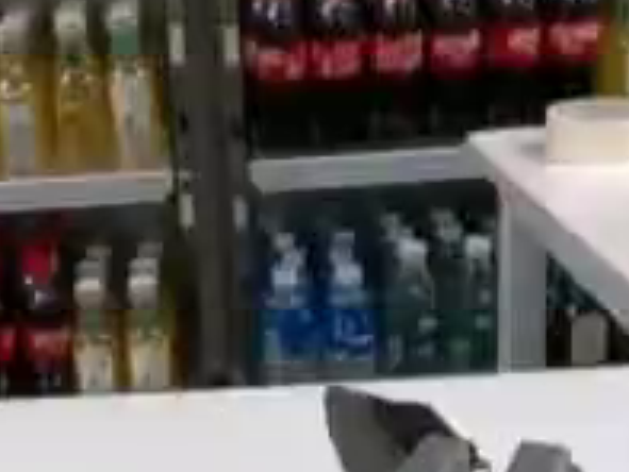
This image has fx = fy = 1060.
the spot at pixel (314, 336) distance from viewpoint ... 1.37 meters.
the spot at pixel (7, 43) distance from viewpoint ... 1.28 meters.
the spot at pixel (180, 183) distance from viewpoint ... 1.27 meters.
the spot at pixel (416, 256) distance from viewpoint ... 1.38 meters.
the spot at pixel (324, 285) distance from viewpoint ... 1.41 meters.
the spot at pixel (563, 336) distance from viewpoint ... 1.43 meters.
depth at the spot at pixel (209, 282) ... 1.29 meters.
